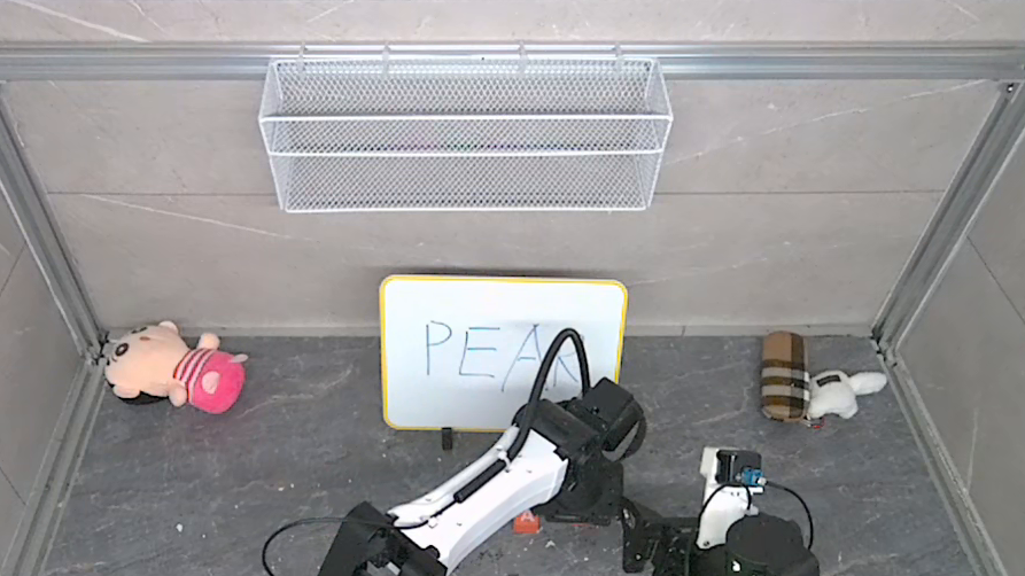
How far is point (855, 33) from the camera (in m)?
0.927
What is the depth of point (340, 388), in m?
1.170
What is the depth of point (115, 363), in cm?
109.3
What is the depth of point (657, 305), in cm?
123.2
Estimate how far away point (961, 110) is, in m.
1.005
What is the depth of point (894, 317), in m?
1.230
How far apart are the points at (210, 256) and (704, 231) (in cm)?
67.8
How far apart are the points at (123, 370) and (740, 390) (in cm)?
83.6
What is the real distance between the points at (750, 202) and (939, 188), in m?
0.246
